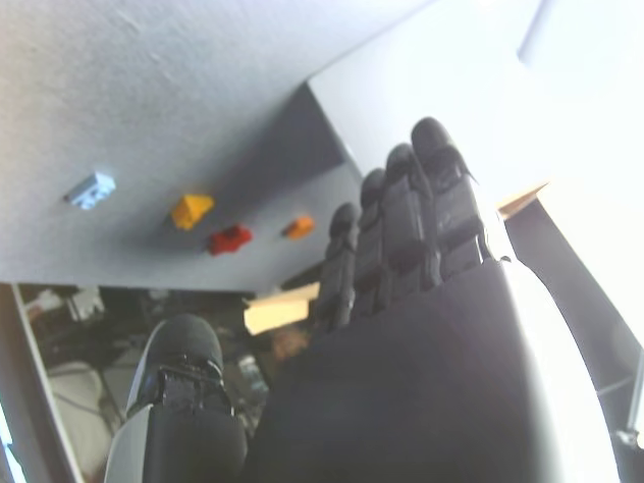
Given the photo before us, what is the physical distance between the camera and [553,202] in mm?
502

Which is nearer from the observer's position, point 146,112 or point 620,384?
point 146,112

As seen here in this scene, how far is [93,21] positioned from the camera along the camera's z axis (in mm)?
180

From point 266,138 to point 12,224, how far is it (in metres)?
0.217

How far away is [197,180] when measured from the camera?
342 mm

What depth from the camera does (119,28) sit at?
0.618 feet

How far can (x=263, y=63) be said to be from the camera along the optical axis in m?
0.252

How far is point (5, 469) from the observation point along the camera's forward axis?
415 millimetres

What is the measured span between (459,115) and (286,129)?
161 mm

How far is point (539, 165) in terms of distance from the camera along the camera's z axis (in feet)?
0.740

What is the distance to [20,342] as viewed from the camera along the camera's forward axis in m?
0.521

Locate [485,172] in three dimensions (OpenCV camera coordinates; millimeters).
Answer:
(115, -49, 232)

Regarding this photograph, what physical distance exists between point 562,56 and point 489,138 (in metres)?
0.243

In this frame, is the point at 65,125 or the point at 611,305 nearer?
the point at 65,125

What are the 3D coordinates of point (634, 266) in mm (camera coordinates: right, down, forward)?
(449, 35, 445)

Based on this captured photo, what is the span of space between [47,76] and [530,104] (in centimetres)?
30.3

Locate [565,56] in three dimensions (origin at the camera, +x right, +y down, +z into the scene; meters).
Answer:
(0.275, -0.210, 0.367)

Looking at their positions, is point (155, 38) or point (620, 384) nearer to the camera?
point (155, 38)

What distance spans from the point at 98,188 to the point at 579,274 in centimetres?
62.9

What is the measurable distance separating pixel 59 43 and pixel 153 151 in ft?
0.340

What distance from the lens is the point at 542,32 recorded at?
367mm
